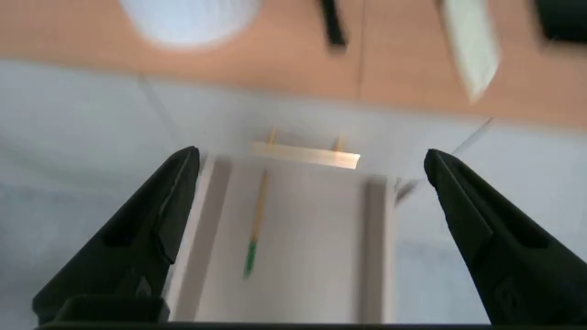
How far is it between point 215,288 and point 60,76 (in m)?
0.468

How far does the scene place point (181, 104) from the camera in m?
0.339

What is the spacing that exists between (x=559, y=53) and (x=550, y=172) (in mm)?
140

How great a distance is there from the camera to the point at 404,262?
39.44 inches

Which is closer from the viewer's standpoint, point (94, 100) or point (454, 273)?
point (94, 100)

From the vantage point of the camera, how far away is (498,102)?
31.1cm

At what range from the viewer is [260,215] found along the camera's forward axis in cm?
68.4

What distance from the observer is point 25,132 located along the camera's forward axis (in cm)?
49.6

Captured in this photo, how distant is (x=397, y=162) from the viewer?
39.1 centimetres

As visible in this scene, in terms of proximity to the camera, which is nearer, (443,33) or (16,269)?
(443,33)

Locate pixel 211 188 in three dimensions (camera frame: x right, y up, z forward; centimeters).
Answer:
(-15.2, -4.3, 57.2)

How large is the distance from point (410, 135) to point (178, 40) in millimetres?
257

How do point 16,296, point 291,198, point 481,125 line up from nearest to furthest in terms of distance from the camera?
point 481,125
point 291,198
point 16,296

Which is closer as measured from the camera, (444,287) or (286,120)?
(286,120)

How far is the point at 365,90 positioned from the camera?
12.29 inches

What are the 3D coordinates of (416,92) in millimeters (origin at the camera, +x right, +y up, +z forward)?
(130, 77, 313)

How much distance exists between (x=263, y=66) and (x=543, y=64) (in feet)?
1.041

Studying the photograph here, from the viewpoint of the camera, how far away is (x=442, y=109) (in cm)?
30.4

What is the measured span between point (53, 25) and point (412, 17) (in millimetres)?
415

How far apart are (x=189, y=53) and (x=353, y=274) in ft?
1.761

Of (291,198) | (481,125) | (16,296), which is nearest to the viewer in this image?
(481,125)

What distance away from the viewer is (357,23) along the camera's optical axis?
356 millimetres

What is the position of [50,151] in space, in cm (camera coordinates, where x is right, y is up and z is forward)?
(-45.4, 2.7, 56.6)
